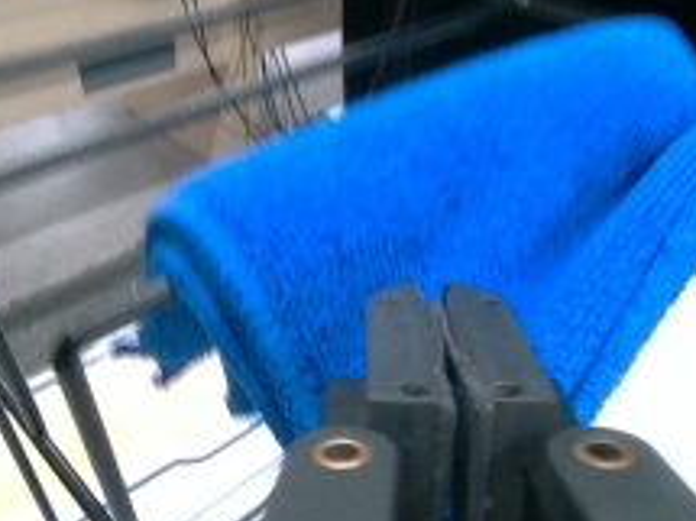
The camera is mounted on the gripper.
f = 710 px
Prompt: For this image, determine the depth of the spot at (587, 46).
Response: 16.9 cm.

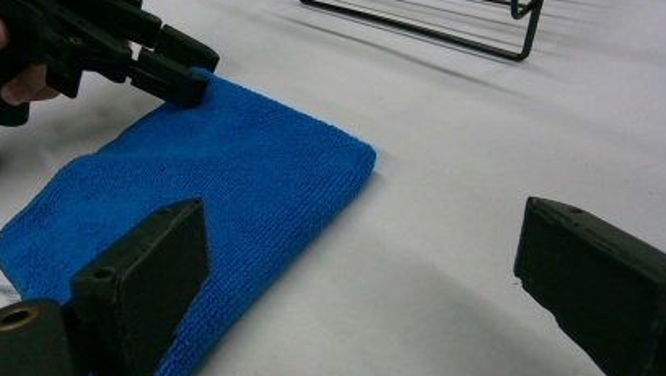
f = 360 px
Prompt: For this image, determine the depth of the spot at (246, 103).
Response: 20.7 cm.

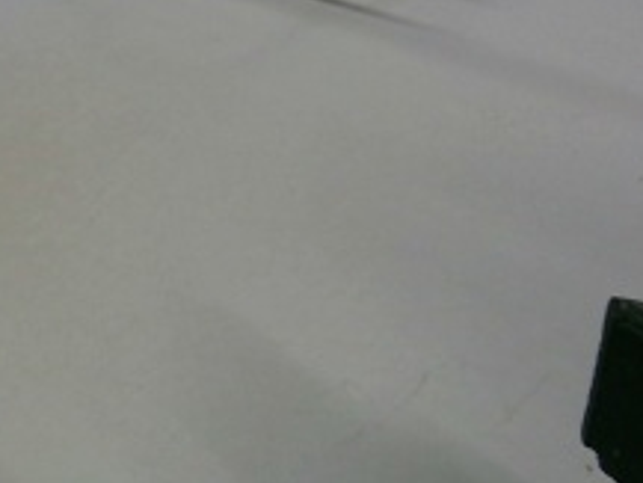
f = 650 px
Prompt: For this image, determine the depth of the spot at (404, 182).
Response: 18.7 cm.

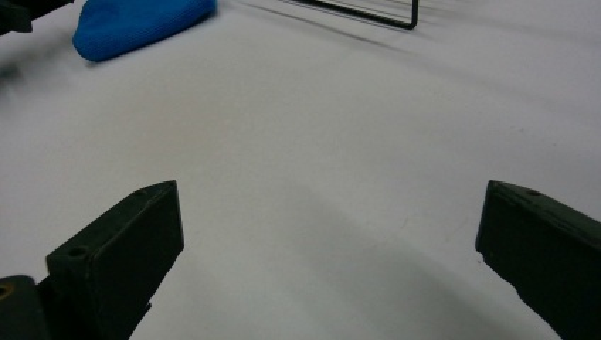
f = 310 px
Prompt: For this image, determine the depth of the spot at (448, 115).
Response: 17.5 cm.

